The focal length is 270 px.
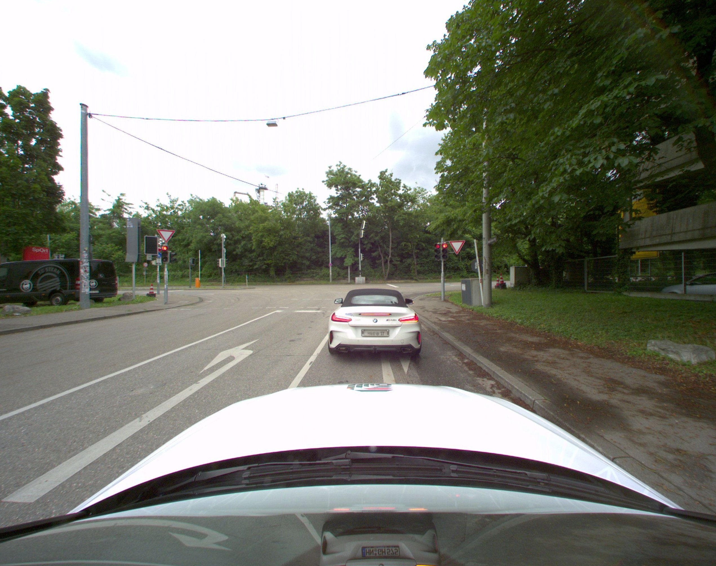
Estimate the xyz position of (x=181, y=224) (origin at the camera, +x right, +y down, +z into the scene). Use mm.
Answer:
(-31324, -10308, 49410)

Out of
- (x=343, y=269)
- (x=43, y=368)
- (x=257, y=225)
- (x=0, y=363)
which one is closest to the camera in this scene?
(x=43, y=368)

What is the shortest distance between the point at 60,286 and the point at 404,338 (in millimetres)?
17556

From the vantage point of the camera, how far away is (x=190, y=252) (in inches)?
1572

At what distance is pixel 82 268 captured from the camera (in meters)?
12.5

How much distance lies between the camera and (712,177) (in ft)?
18.2

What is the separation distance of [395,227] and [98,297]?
121 feet

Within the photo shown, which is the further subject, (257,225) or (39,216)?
(257,225)

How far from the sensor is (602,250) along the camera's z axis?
19343 millimetres

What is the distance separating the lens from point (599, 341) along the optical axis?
5.25 meters

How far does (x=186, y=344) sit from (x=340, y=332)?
388 centimetres

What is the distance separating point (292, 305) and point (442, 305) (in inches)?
303

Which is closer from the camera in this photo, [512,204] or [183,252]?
[512,204]

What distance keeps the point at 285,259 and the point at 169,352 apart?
34.7 m

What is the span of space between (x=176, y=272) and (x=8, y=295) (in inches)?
1271

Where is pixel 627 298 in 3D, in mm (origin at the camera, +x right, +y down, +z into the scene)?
(10243, 590, 10102)

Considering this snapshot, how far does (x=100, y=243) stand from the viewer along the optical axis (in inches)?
1712

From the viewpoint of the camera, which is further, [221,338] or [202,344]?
[221,338]

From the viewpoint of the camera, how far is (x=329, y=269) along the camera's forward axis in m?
43.1

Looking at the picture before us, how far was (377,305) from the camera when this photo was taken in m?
5.42

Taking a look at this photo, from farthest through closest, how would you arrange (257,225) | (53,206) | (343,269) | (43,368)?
(343,269), (257,225), (53,206), (43,368)

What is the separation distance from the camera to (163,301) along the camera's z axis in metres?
17.4

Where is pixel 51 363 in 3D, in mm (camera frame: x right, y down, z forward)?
(-5675, 1465, 5231)
